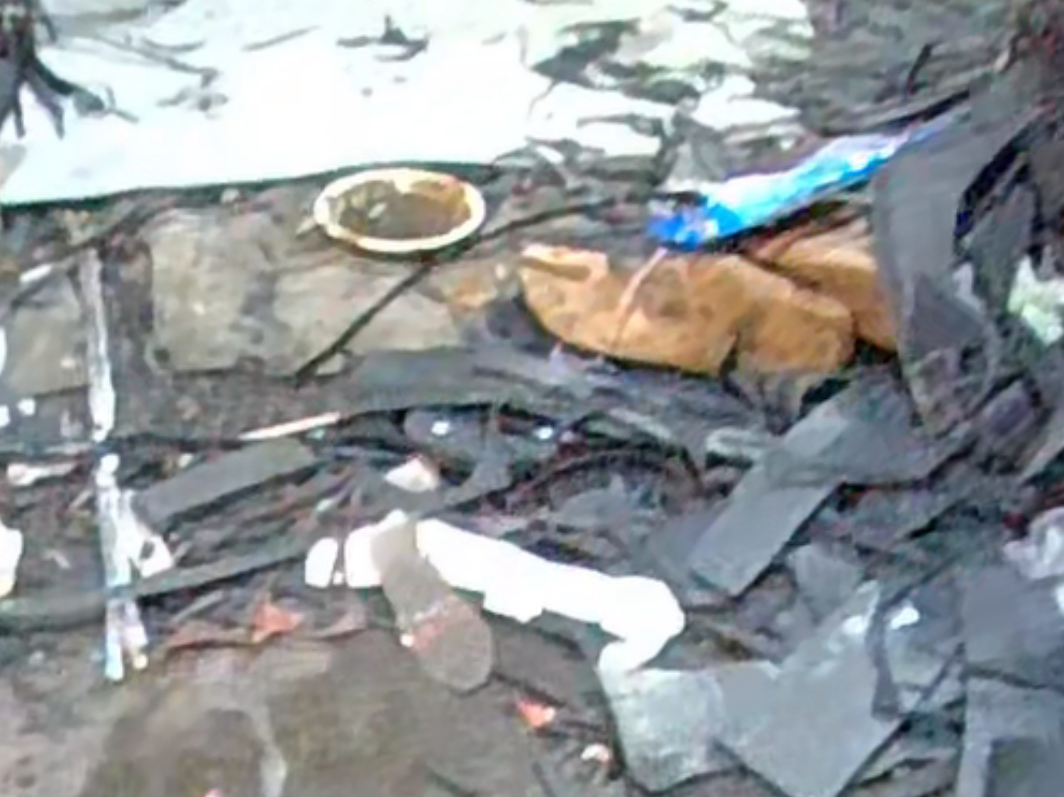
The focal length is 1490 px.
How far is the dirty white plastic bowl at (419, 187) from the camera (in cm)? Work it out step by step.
Endpoints: (312, 211), (486, 211)
Physical span ≈ 14.8 cm
Span in the image = 486 - 312 = 174 px
Depth = focal length · physical span / span in the image = 1490 · 14.8 / 174 = 126.7 cm
